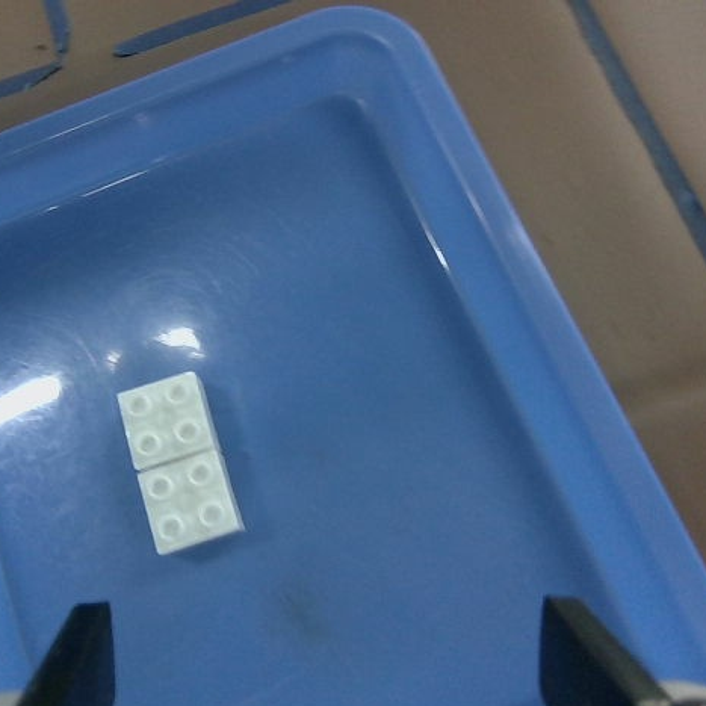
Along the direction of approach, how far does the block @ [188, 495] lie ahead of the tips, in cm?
10.5 cm

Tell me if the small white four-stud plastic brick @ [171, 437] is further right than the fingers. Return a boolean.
False

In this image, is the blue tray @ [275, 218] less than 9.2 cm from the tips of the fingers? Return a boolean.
False

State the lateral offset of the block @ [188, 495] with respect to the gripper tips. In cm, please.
Left by 4.4 cm

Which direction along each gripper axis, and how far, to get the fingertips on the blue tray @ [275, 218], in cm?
Left by 1.0 cm / up by 10.9 cm / forward by 16.3 cm

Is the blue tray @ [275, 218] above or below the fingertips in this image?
Above

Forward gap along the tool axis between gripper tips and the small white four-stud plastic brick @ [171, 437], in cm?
11.3 cm

